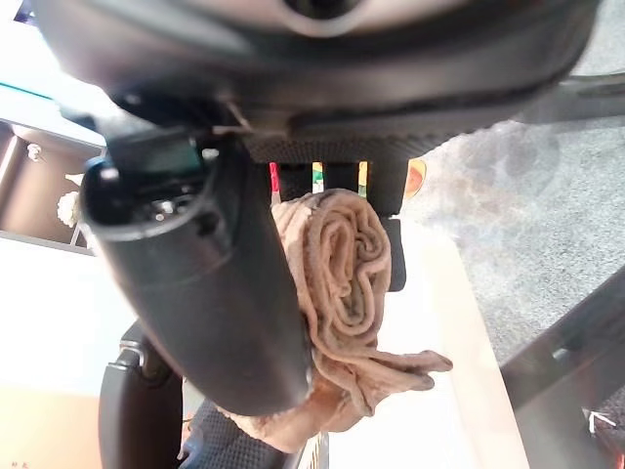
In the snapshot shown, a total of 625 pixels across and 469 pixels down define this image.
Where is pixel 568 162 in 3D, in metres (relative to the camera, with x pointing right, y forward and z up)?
(0.552, 0.626, 0.172)

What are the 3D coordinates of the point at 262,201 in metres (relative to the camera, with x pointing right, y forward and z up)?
(-0.011, 0.069, 0.010)

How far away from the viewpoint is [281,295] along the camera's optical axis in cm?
8.0

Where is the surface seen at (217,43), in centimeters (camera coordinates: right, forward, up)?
(-1.5, 4.6, 3.1)

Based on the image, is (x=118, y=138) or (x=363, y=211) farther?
(x=363, y=211)

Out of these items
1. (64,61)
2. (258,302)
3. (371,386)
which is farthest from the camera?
(371,386)

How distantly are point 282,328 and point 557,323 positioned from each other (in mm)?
264

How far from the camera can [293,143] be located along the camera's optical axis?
0.068 m

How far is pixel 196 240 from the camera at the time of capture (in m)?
0.057

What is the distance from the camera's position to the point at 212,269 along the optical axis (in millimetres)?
61

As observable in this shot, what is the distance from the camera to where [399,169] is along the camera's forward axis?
0.111 m

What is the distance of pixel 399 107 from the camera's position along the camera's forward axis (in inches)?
2.17

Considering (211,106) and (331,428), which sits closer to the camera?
(211,106)

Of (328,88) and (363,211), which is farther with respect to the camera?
(363,211)

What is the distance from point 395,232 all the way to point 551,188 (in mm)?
728

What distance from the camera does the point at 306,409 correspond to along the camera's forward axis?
108mm

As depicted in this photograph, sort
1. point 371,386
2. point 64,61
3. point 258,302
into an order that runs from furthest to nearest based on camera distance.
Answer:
point 371,386 > point 258,302 > point 64,61

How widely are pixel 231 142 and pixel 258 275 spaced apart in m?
0.030

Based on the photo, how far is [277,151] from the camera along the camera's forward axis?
0.229 feet

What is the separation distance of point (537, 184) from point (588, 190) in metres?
0.105

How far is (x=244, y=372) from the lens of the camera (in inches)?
3.13

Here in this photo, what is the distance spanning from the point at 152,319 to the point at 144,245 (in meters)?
0.020

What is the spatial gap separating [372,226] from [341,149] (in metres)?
0.035
